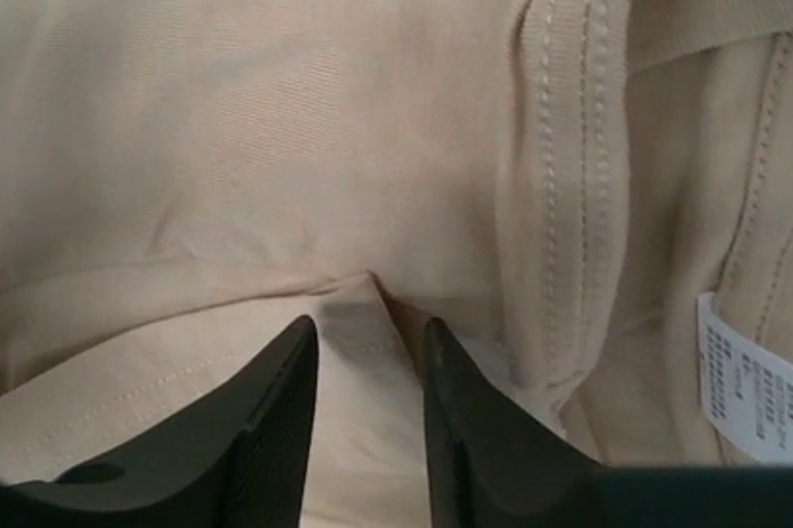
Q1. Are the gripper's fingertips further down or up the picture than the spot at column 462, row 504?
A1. up

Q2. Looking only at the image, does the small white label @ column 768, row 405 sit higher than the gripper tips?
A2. no

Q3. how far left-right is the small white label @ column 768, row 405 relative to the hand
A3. right 0.071 meters

